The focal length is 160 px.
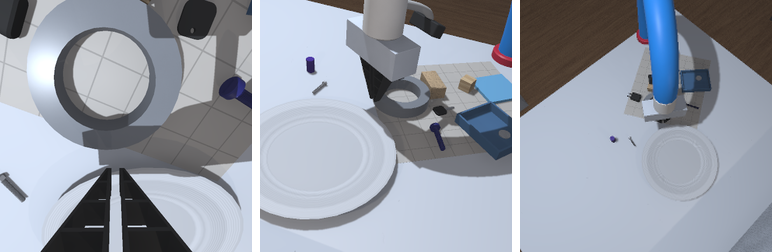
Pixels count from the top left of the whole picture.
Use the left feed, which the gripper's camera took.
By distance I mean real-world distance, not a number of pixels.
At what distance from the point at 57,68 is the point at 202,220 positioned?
0.812ft

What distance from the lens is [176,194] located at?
0.195 metres

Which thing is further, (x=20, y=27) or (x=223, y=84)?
(x=223, y=84)

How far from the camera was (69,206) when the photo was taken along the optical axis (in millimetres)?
189

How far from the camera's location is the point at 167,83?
125 millimetres

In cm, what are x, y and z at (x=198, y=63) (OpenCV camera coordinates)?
(6.2, -5.4, 14.4)

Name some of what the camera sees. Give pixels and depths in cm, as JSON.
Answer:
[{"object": "bolt", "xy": [10, 186], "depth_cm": 18.0}, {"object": "key", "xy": [196, 18], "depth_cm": 12.6}, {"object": "plate", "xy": [176, 200], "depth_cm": 20.5}]

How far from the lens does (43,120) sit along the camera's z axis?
0.510ft

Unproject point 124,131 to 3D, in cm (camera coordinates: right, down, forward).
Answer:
(-0.2, 0.5, 14.0)

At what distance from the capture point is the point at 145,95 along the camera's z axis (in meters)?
0.152

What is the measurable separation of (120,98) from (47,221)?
0.173m

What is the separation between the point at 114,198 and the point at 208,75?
16.5cm

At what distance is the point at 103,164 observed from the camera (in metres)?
0.183

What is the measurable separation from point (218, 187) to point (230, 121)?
0.074 m

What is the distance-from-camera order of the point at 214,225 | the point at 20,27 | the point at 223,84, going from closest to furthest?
1. the point at 20,27
2. the point at 223,84
3. the point at 214,225

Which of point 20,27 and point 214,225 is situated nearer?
point 20,27

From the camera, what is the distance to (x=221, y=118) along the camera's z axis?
0.168 m

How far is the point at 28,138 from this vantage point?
0.162 metres
